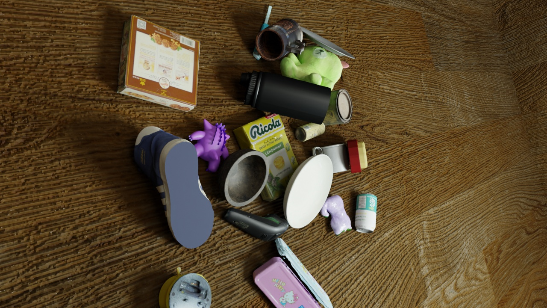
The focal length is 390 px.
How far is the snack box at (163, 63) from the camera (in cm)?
75.0
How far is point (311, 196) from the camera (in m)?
0.893
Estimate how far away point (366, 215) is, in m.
1.045
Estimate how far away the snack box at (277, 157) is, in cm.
88.9
